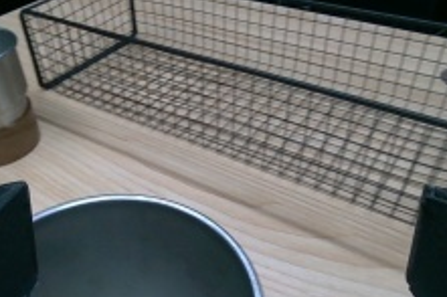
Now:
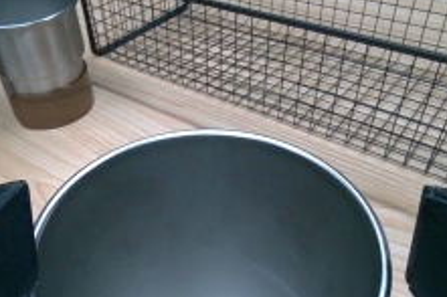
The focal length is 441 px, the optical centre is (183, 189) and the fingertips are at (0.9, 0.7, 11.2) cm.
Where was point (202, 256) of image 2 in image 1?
out of view
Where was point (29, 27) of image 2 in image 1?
out of view
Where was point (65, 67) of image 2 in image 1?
[9, 107]
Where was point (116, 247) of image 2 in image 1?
out of view
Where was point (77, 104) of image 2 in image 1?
[23, 141]
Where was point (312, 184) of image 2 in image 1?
[212, 245]
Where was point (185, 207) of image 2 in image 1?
[104, 263]
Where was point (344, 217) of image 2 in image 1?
[239, 276]
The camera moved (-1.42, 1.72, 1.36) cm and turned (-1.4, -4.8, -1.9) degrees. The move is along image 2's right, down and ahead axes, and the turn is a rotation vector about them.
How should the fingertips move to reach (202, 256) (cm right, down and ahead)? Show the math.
Match in image 1: out of view, so can't triangulate
Depth by eye ≈ 16.0 cm
Right of the camera = (x - centre x) × depth / focal length = (202 - 183) × 16.0 / 441 = 0.7 cm
Down from the camera = (y - centre y) × depth / focal length = (256 - 189) × 16.0 / 441 = 2.4 cm
Offset = (right, down, depth) - fingertips = (0.7, 2.4, 16.0) - (0.9, 0.7, 11.2) = (-0.2, 1.7, 4.8) cm
Between the fingers? no
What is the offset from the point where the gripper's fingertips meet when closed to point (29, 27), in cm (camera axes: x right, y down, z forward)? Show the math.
Match in image 1: out of view, so can't triangulate
Depth by eye ≈ 28.9 cm
Right of the camera = (x - centre x) × depth / focal length = (29 - 183) × 28.9 / 441 = -10.1 cm
Down from the camera = (y - centre y) × depth / focal length = (27 - 189) × 28.9 / 441 = -10.6 cm
Offset = (right, down, depth) - fingertips = (-10.1, -10.6, 28.9) - (0.9, 0.7, 11.2) = (-11.0, -11.3, 17.7) cm
Between the fingers? no
